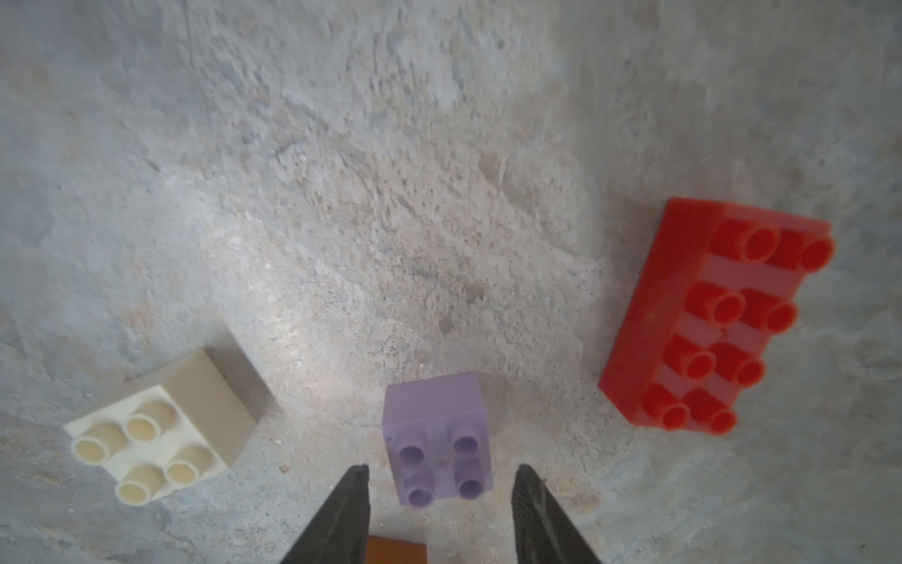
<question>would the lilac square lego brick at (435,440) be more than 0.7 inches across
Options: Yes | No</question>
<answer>Yes</answer>
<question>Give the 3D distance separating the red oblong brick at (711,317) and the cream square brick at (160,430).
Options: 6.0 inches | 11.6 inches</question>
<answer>6.0 inches</answer>
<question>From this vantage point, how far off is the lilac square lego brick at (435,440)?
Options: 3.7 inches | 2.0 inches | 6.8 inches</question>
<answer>3.7 inches</answer>
